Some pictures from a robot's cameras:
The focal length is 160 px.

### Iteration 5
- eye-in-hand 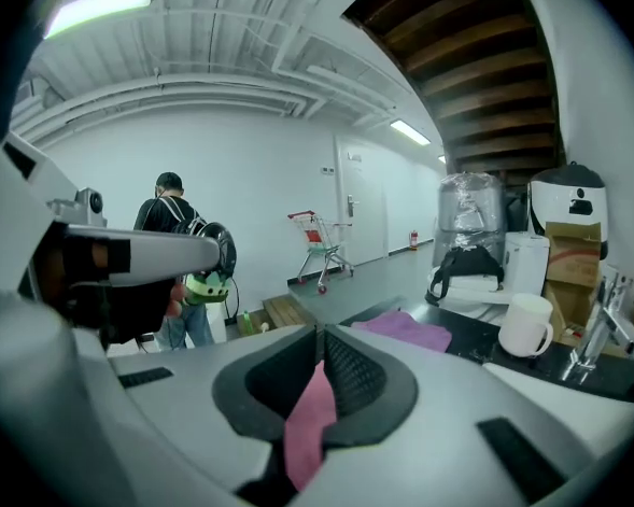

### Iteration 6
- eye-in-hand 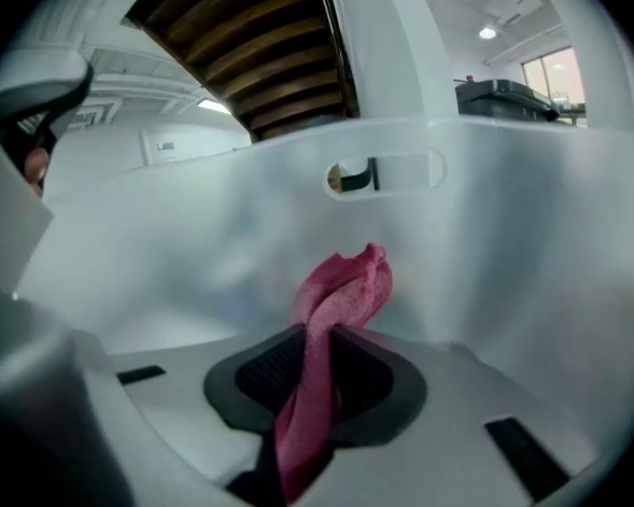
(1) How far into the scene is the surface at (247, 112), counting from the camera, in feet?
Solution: 4.6 ft
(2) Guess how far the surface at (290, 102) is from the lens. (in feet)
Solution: 4.7 ft
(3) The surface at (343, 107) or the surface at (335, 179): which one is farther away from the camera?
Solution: The surface at (343, 107)
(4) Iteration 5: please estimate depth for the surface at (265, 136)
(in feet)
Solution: 5.3 ft
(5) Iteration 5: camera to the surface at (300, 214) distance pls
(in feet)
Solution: 5.7 ft
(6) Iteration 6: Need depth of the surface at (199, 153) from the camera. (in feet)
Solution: 7.3 ft
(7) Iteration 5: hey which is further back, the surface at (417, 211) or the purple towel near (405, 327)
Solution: The surface at (417, 211)
